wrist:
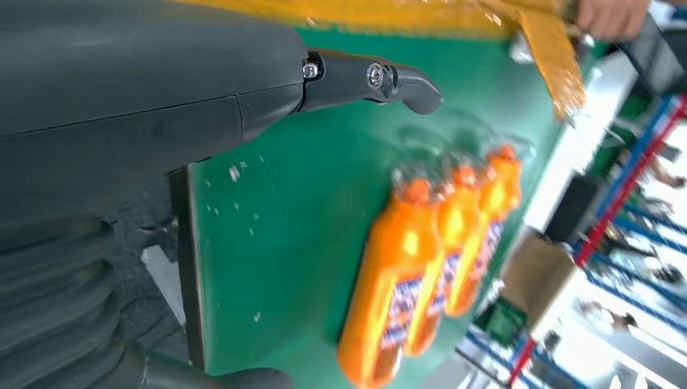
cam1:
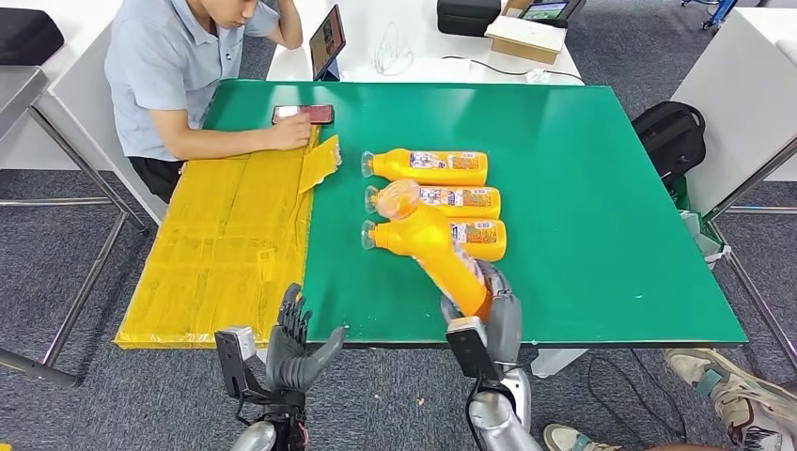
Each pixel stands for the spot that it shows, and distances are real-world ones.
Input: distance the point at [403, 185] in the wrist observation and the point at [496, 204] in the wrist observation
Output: approx. 19 cm
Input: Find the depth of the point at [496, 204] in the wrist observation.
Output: approx. 46 cm
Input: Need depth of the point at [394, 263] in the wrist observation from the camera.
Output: approx. 34 cm
